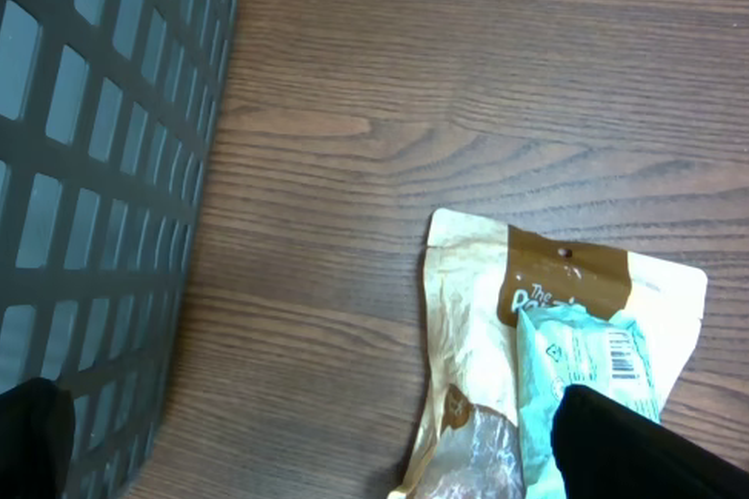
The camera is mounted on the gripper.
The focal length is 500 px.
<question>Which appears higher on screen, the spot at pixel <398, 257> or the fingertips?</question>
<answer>The spot at pixel <398, 257></answer>
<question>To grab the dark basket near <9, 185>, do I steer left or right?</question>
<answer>Left</answer>
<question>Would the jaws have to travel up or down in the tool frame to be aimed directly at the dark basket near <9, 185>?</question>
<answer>Up</answer>
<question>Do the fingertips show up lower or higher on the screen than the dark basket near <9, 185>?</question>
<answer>Lower</answer>
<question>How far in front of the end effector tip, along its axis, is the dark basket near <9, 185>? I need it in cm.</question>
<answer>4.1 centimeters</answer>
